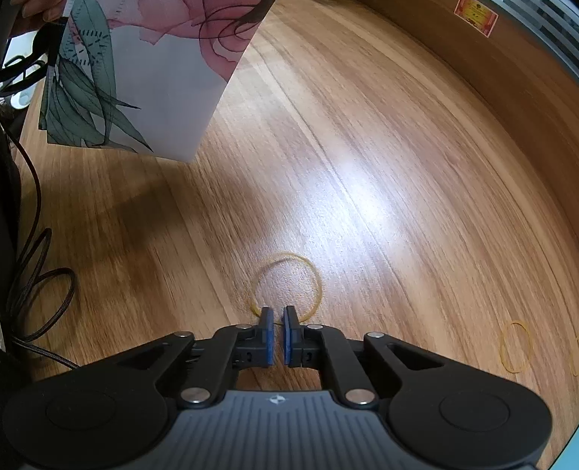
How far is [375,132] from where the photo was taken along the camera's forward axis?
19.5 cm

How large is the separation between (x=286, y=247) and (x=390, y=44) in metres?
0.28

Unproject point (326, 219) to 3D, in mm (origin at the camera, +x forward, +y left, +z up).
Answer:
(165, -22, 9)

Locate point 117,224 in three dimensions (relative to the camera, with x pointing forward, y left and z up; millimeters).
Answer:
(155, 109, 8)

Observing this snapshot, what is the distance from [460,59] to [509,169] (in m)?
0.18

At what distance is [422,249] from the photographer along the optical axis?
16.2 centimetres

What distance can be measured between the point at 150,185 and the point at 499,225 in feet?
0.84

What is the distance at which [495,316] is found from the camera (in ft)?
0.48

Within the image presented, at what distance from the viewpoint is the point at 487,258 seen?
162 millimetres

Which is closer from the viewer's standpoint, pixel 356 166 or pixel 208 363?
pixel 208 363

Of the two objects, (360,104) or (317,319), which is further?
(360,104)

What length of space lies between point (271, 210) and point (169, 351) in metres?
0.11

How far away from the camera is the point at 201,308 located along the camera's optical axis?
14.2cm

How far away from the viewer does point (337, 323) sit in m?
0.14

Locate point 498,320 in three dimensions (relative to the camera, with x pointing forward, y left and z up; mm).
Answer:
(146, -144, -56)

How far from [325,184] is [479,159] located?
14.8 cm

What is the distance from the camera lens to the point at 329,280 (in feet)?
0.50

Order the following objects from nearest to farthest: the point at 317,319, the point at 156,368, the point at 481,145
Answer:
the point at 156,368 → the point at 317,319 → the point at 481,145

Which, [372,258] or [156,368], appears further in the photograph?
[372,258]

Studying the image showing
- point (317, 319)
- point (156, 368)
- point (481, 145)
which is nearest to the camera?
point (156, 368)

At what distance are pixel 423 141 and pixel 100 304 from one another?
25.5cm

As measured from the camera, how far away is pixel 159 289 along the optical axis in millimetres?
143

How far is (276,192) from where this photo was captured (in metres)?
0.17
